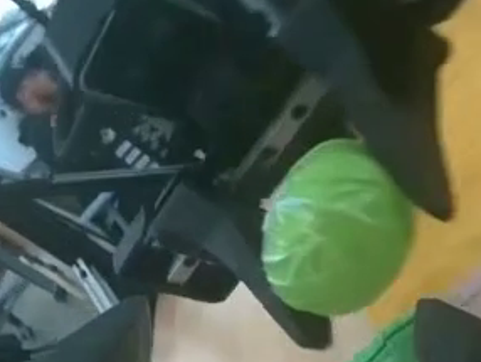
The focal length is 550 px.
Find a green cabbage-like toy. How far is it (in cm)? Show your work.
Location: (340, 212)
Edges: (276, 291), (389, 178)
Apparent size = √((389 - 276)² + (291 - 178)²) = 160 px
Actual size ≈ 4.3 cm
Distance from the camera = focal length × actual size / apparent size = 550 × 4.3 / 160 = 14.8 cm
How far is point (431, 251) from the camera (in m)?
0.353
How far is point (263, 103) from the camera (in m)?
0.209
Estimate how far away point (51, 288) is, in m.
4.280
